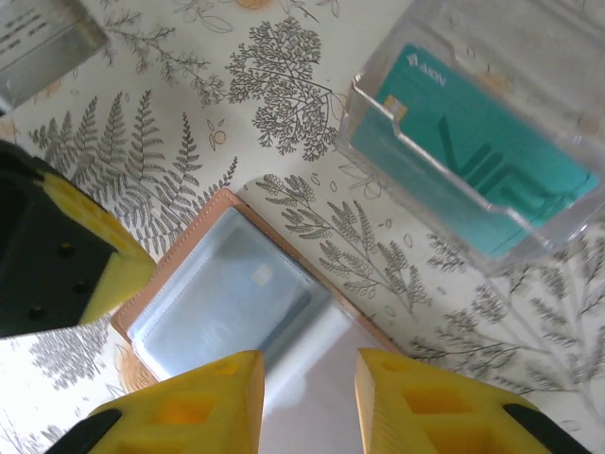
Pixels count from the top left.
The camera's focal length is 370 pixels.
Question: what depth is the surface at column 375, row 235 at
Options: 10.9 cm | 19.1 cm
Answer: 19.1 cm

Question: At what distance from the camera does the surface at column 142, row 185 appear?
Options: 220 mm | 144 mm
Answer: 220 mm

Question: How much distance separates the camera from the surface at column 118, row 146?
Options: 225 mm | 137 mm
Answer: 225 mm

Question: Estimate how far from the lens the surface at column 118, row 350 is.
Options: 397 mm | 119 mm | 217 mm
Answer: 217 mm

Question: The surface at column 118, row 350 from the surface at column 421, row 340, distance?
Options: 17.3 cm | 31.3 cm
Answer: 17.3 cm

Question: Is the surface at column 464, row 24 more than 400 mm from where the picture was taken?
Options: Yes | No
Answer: No

